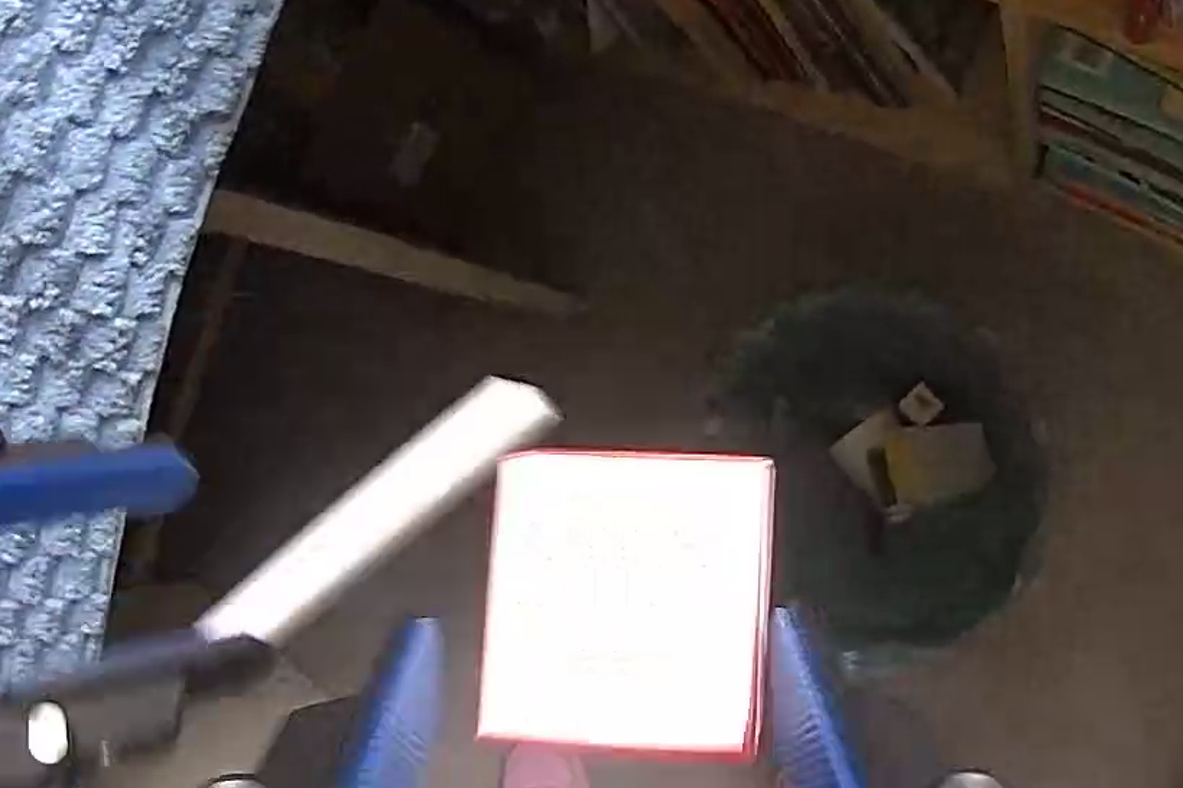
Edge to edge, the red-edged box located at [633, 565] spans 0.031 meters.
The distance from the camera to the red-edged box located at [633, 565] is 0.098 meters.
